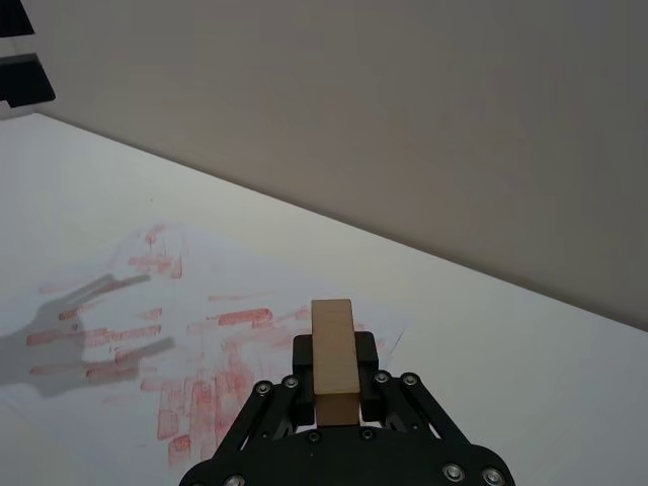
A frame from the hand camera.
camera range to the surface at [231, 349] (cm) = 29
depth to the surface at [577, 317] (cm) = 33
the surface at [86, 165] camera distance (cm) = 52
